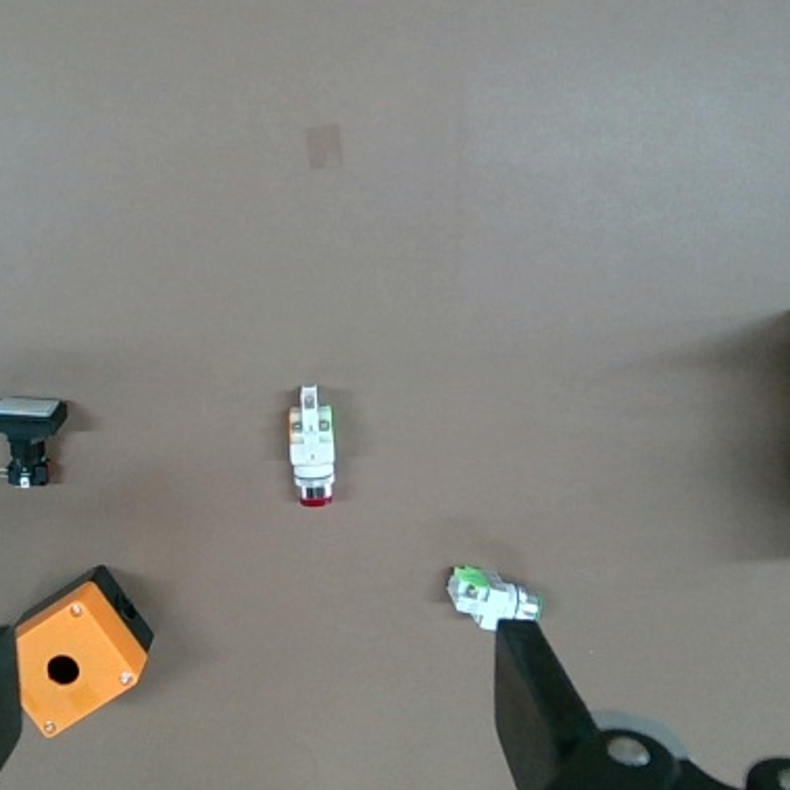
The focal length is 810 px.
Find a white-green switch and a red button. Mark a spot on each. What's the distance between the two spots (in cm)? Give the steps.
White-green switch: at (495, 601), depth ≈ 56.7 cm
Red button: at (311, 447), depth ≈ 55.2 cm
Gap in the image plane ≈ 17.0 cm
Depth gap = 56.7 − 55.2 = 1.5 cm
Straight-line distance = √(gap in the image plane² + depth gap²) = √(17.0² + 1.5²) = 17.1 cm
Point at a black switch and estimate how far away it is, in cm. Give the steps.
Location: (26, 438)
Opposite edges: (20, 486), (25, 397)
Size in the image = √((25 − 20)² + (486 − 397)²) = 89 px
Actual size ≈ 6.4 cm
Depth = focal length × actual size / size in the image = 810 × 6.4 / 89 = 58.2 cm
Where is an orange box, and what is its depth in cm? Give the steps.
Location: (78, 653)
Opposite edges: (42, 607), (108, 701)
Size in the image = √((108 − 42)² + (701 − 607)²) = 115 px
Actual size ≈ 7.7 cm
Depth = focal length × actual size / size in the image = 810 × 7.7 / 115 = 54.2 cm
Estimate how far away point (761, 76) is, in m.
0.560
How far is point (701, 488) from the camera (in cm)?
59.5
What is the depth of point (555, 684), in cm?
12.4
